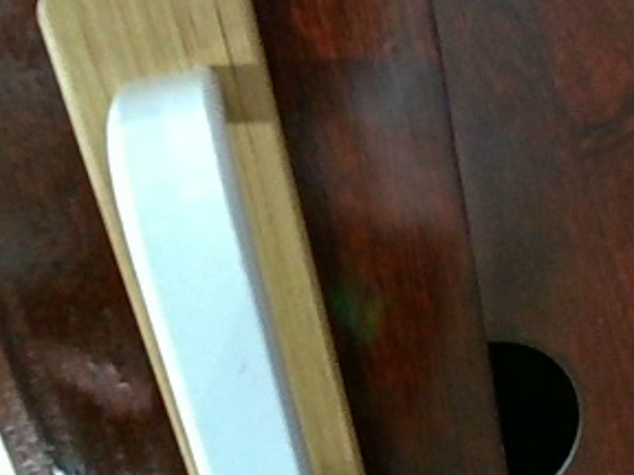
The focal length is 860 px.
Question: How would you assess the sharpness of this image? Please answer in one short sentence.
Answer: The image is somewhat blurry and lacks fine detail.

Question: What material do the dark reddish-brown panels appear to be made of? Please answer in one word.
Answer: Wood

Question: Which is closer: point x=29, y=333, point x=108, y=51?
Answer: Point x=108, y=51

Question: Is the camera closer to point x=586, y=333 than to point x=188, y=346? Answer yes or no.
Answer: No

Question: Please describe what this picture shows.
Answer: The picture shows a close view of a smooth white bar with rounded corners on a light tan strip with visible grain, set against dark reddish-brown panels, with a round black opening at the lower right.

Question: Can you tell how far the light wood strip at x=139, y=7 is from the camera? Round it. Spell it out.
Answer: Fourteen centimetres

